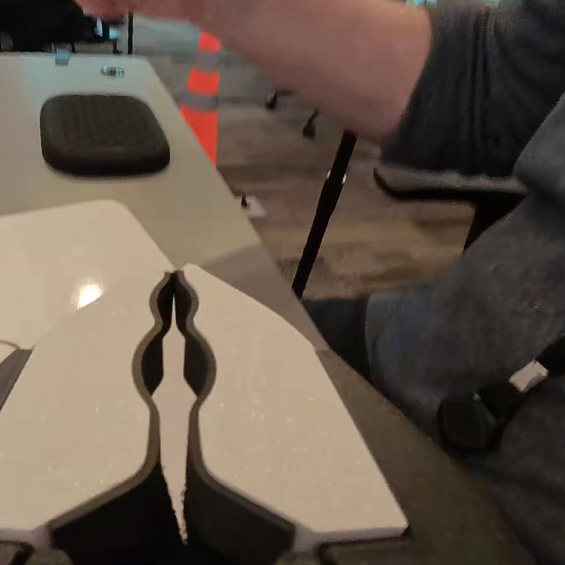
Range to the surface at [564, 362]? About 25.6 centimeters.
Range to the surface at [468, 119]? About 40.2 centimeters.
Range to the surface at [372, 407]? About 8.6 centimeters.
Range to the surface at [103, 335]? About 9.1 centimeters.
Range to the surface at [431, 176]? About 54.1 centimeters.
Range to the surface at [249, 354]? About 9.3 centimeters.
